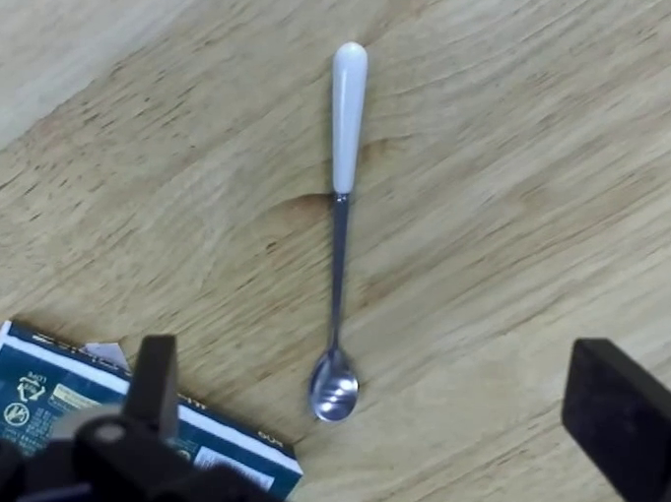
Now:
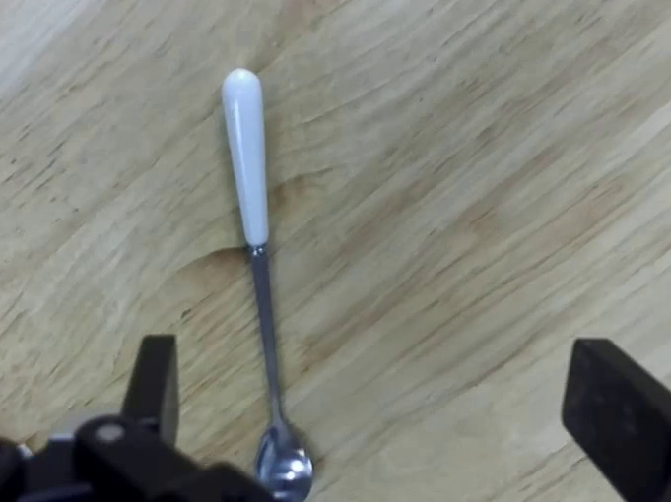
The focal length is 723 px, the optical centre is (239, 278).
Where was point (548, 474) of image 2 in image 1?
[553, 418]
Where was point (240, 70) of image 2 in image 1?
[352, 43]
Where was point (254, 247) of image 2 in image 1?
[339, 195]
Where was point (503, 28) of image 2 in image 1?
[575, 32]
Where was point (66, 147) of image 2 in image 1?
[193, 92]
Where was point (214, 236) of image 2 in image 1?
[304, 182]
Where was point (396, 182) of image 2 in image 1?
[465, 153]
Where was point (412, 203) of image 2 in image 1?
[475, 172]
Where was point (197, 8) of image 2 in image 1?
out of view
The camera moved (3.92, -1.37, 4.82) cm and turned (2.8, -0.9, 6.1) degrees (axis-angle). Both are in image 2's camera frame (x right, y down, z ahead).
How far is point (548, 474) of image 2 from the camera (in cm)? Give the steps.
Same point in image 1: (553, 418)
Lens distortion: small
With the camera's turn undone = (553, 418) rotated by (-2.8, 0.9, -6.1) degrees = (585, 421)
Shift in y = 421 - 474 = -53 px
Pixels from centre = 421 - 278 = 143 px
Depth = (focal length · move down - pixels from centre · move ahead) / shift = (723 · (-1.37) - 143 · 4.82) / (-53) = (-990.51 - 689.26) / (-53) = -1679.77 / (-53) = 31.7 cm
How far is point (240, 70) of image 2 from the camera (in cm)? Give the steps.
Same point in image 1: (352, 43)
Lens distortion: small
With the camera's turn undone = (352, 43) rotated by (-2.8, 0.9, -6.1) degrees = (338, 70)
Shift in x = 338 - 240 = 98 px
Pixels from centre = 338 - 239 = 99 px
Depth = (focal length · move right - pixels from centre · move ahead) / shift = (723 · 3.92 - 99 · 4.82) / 98 = (2834.16 - 477.18) / 98 = 2356.98 / 98 = 24.1 cm
